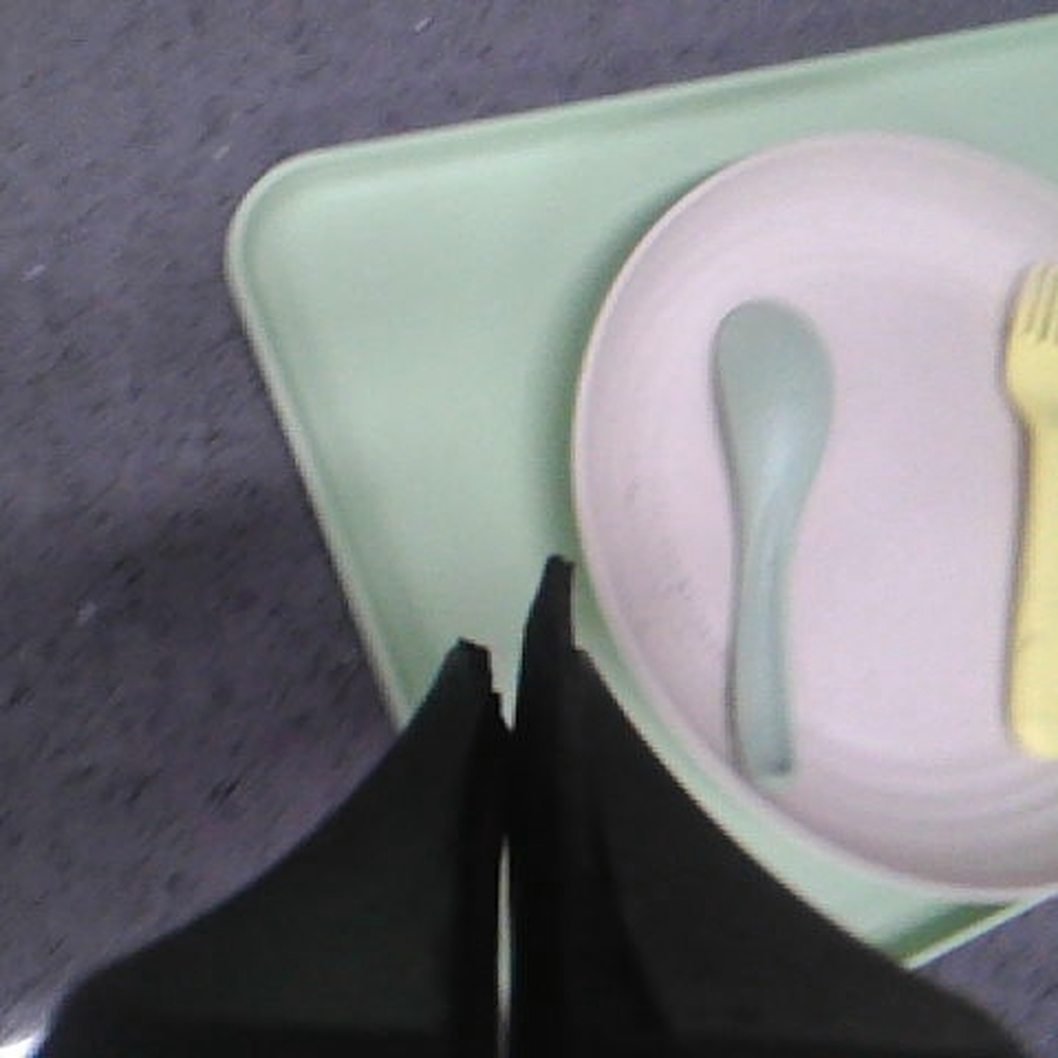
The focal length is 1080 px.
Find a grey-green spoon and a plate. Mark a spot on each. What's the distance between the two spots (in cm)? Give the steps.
Grey-green spoon: pixel (772, 358), depth ≈ 31.5 cm
Plate: pixel (898, 241), depth ≈ 34.6 cm
Gap in the image plane ≈ 6.2 cm
Depth gap = 34.6 - 31.5 = 3.1 cm
Total distance = sqrt(gap in the image plane^2 + depth gap^2) = sqrt(6.2^2 + 3.1^2) = 6.9 cm
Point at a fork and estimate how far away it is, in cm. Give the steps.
Pixel: (1045, 320)
Edges: (1040, 757), (1047, 263)
Size in pixels = sqrt((1047 - 1040)^2 + (757 - 263)^2) = 494 px
Actual size ≈ 15.6 cm
Distance from the camera = focal length * actual size / size in pixels = 1080 * 15.6 / 494 = 34.1 cm
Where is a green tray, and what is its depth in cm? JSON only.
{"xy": [419, 276], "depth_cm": 30.7}
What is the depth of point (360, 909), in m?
0.068
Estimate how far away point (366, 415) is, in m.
0.294
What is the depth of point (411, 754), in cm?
9.5
